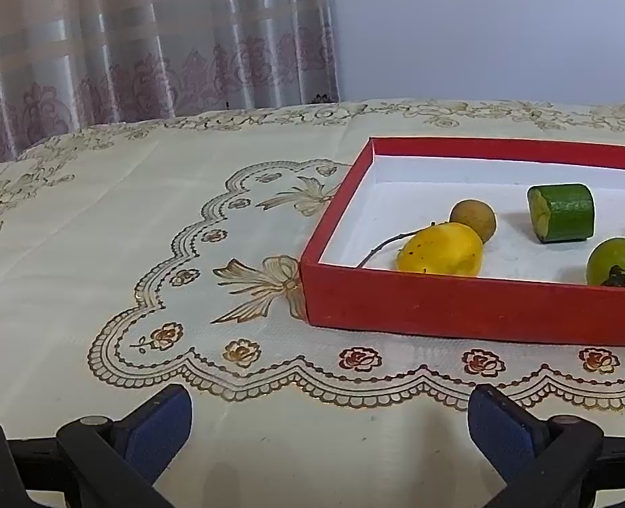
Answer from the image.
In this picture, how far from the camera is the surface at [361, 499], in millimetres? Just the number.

152

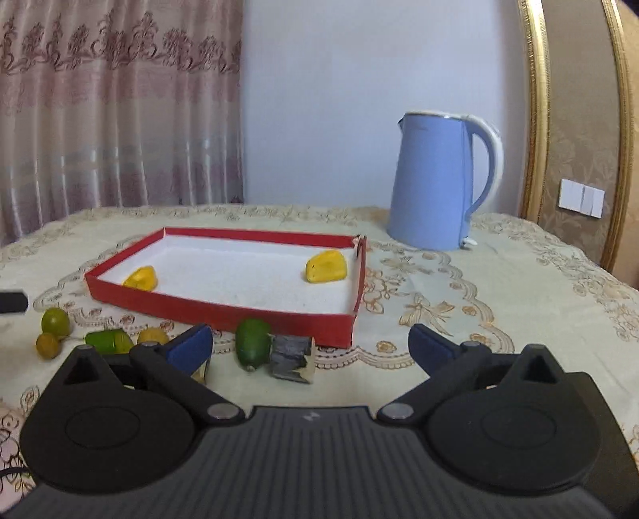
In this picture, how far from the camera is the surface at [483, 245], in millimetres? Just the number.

488

